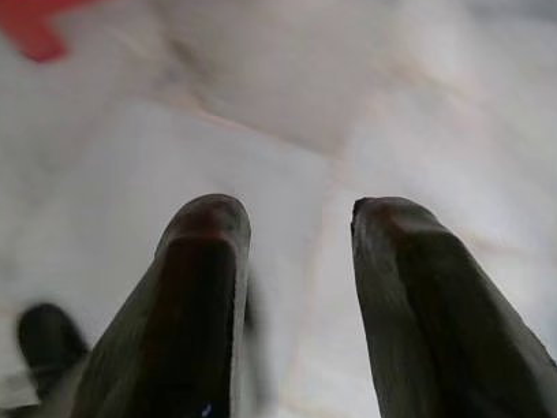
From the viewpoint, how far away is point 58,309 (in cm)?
65.5

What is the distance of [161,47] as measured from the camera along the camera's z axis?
0.659 metres

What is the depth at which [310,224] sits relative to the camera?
64.2 centimetres

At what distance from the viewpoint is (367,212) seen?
0.304 ft

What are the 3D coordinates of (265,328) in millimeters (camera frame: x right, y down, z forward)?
(-14, 135, 643)

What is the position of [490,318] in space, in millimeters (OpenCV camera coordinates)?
(24, 12, 64)

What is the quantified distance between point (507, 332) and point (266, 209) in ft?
1.910

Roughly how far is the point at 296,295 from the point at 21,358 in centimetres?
33.0

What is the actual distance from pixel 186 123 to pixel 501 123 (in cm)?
37.0

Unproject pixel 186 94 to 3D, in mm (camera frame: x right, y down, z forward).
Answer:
(-109, -136, 649)

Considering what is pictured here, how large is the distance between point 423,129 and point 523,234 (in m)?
0.167

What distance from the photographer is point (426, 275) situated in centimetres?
6.9

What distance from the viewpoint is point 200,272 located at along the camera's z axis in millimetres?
70

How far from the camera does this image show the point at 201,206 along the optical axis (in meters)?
0.090

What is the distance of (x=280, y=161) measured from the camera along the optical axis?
643 mm

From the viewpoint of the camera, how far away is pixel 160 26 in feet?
2.177

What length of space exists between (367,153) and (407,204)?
0.563 meters

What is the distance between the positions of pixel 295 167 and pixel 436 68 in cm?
20.3
